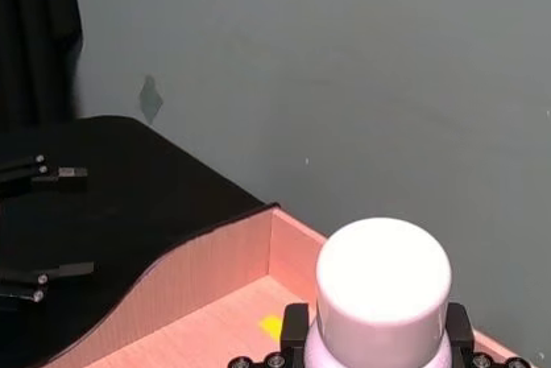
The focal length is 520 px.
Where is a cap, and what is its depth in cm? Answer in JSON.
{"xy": [382, 269], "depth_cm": 12.9}
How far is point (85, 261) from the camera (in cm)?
49.0
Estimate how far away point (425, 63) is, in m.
0.438
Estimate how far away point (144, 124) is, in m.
0.805
